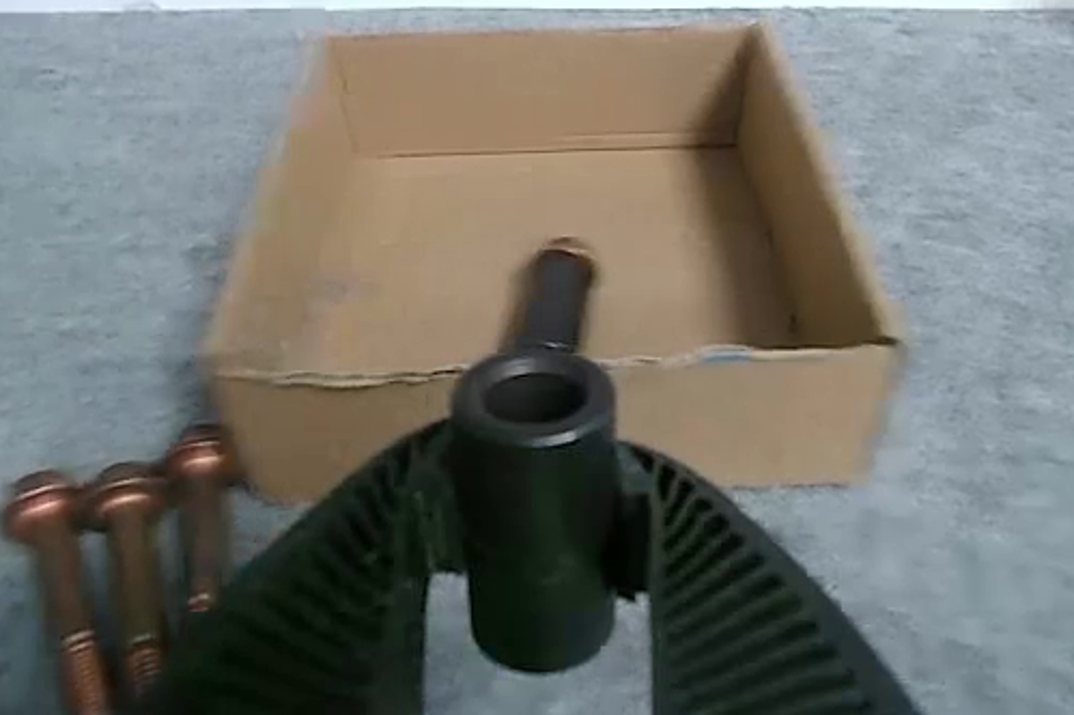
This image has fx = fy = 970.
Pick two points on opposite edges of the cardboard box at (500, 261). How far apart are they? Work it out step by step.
Real size ≈ 15.3 cm
Opposite edges: (233, 270), (861, 250)
Apparent size = √((861 - 233)² + (270 - 250)²) = 628 px
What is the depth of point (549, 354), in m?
0.120
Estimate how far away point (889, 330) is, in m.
0.218
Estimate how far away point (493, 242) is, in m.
0.322
